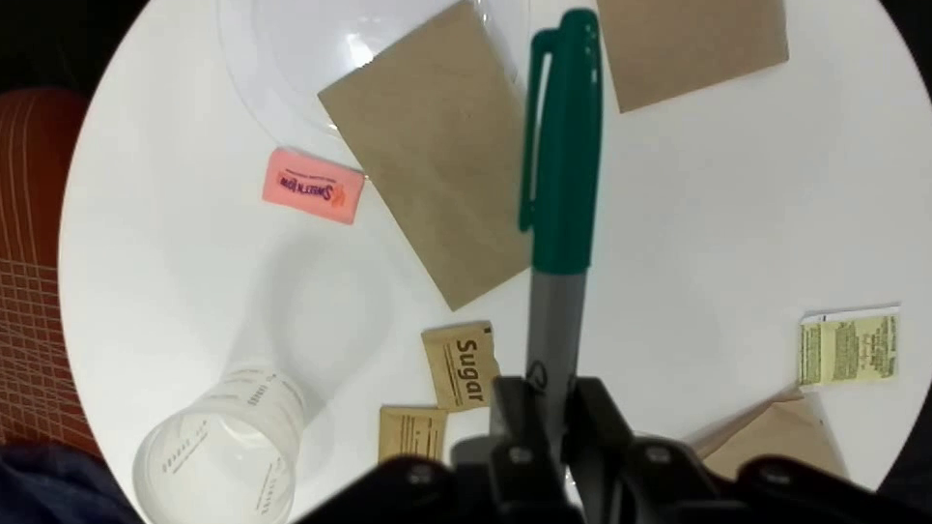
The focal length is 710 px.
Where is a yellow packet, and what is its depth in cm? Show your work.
Location: (849, 348)
Endpoints: (798, 354), (897, 342)
Apparent size = √((897 − 798)² + (354 − 342)²) = 100 px
Physical size ≈ 6.5 cm
Distance from the camera = focal length × physical size ÷ apparent size = 710 × 6.5 ÷ 100 = 46.1 cm
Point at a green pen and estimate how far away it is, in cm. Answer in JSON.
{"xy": [570, 141], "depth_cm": 13.9}
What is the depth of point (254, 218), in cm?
46.0
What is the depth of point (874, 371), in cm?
48.4
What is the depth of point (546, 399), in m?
0.160
